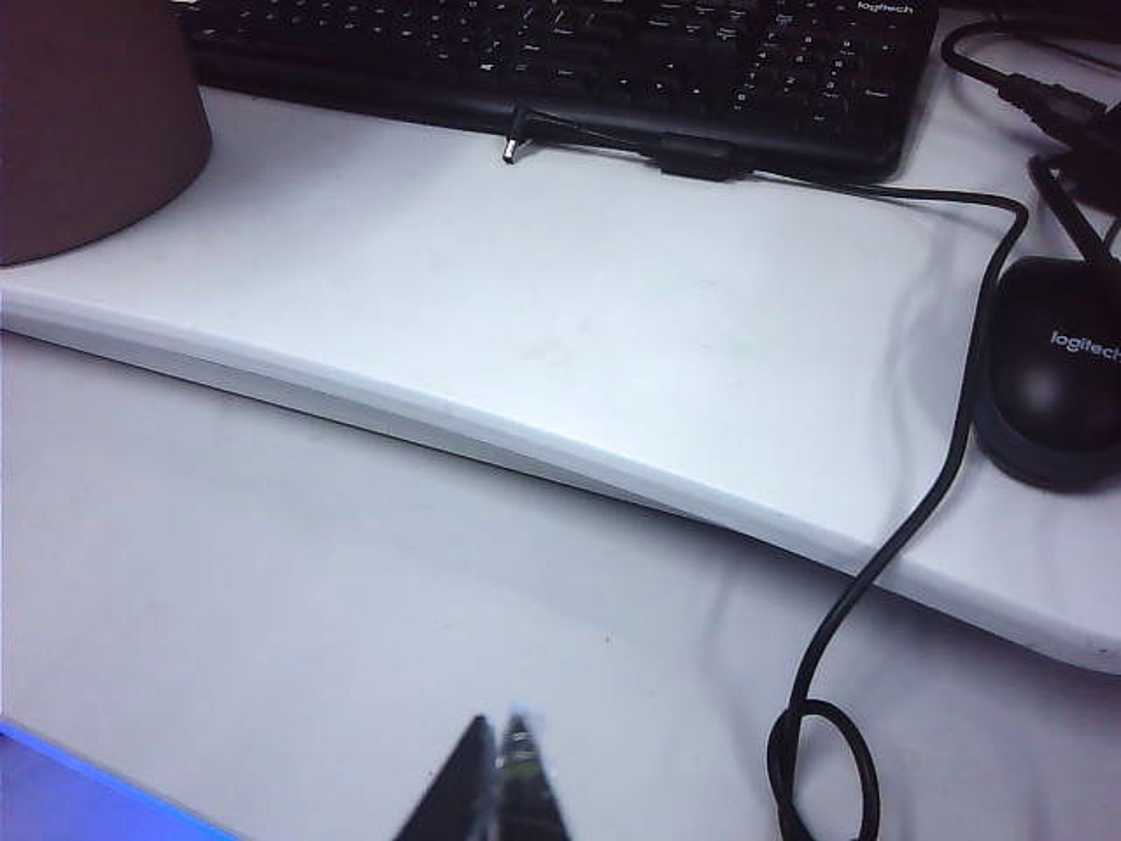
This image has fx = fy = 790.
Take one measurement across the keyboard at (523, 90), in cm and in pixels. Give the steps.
Actual span: about 36.9 cm
Endpoints: (239, 90), (916, 90)
Span in pixels = 916 - 239 = 677 px
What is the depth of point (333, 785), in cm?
24.7
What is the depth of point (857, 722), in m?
0.250
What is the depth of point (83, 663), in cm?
28.0
